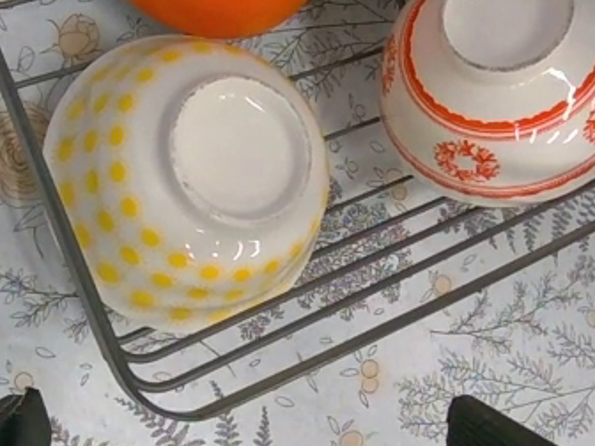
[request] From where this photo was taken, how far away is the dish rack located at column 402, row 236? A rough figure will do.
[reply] 0.38 meters
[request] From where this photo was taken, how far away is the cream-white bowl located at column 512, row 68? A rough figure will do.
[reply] 0.28 meters
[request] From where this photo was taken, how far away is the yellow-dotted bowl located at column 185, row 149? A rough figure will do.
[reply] 0.26 meters
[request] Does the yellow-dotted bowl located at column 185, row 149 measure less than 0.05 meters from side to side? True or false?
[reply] false
